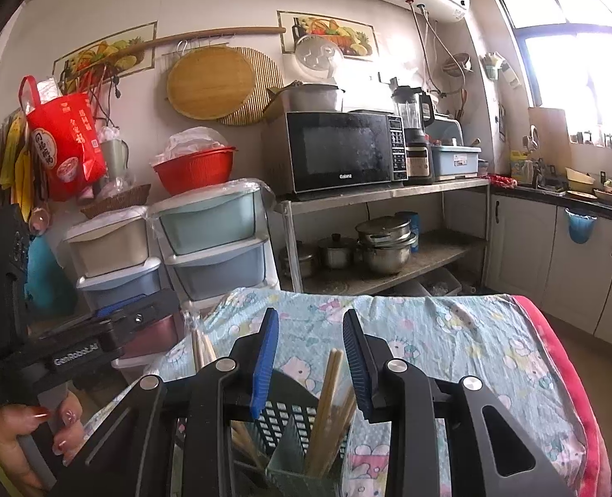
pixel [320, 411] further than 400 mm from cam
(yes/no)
no
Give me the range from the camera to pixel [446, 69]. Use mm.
1181 mm or so.
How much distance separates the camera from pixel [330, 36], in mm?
The depth is 985 mm.
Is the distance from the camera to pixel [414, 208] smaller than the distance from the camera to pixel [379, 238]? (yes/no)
no
